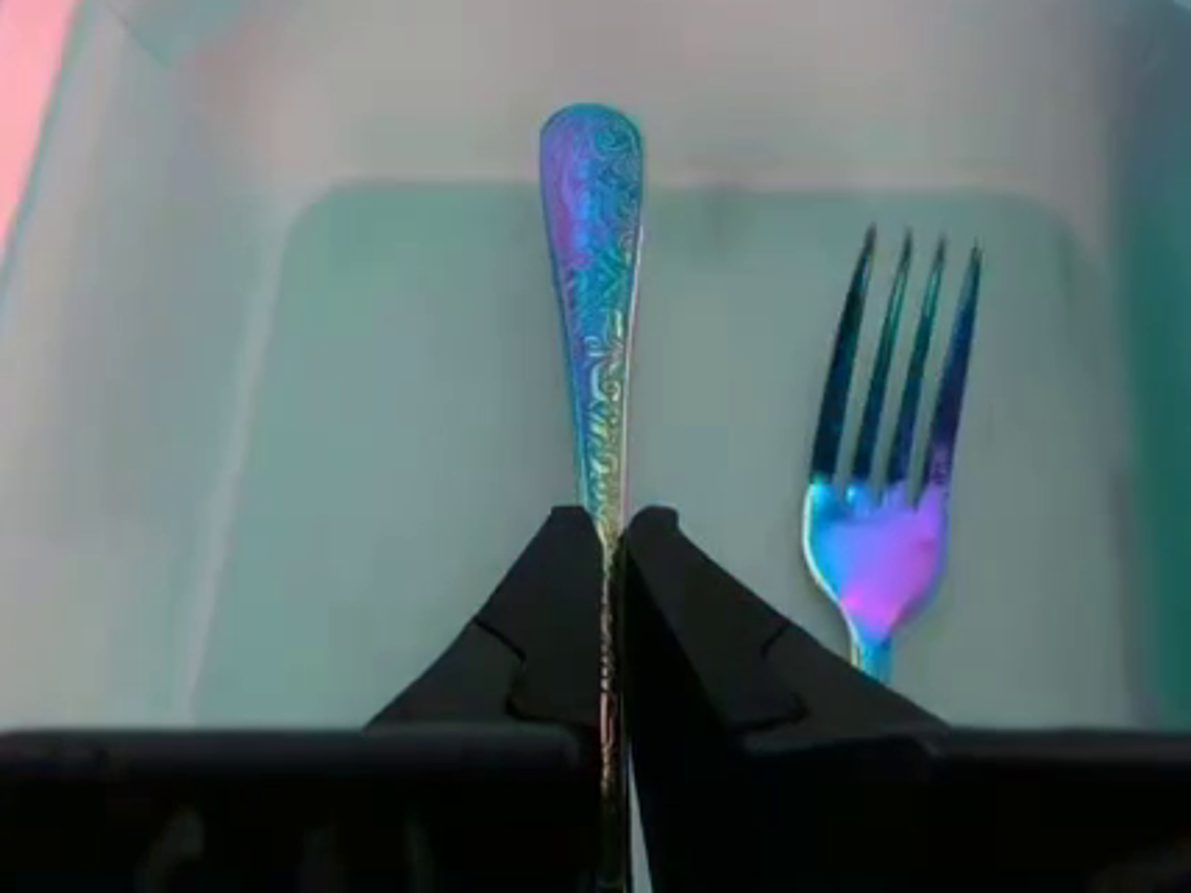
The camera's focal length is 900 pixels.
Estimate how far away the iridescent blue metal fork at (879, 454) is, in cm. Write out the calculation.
Real span ≈ 2.5 cm
Opposite edges: (812, 446), (950, 464)
Span in pixels = √((950 - 812)² + (464 - 446)²) = 139 px
Depth = focal length × real span / span in pixels = 900 × 2.5 / 139 = 16.2 cm
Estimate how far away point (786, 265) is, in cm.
18.2
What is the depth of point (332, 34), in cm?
22.0
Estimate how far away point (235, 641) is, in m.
0.172
